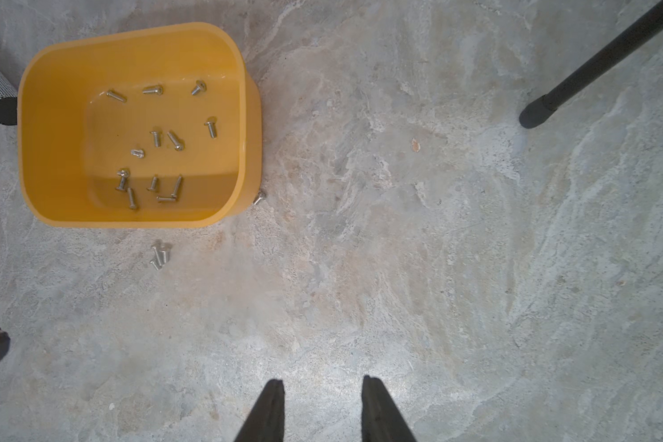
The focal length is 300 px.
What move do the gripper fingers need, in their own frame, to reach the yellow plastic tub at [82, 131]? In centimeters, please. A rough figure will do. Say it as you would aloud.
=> left twenty-nine centimetres; up two centimetres; forward thirty centimetres
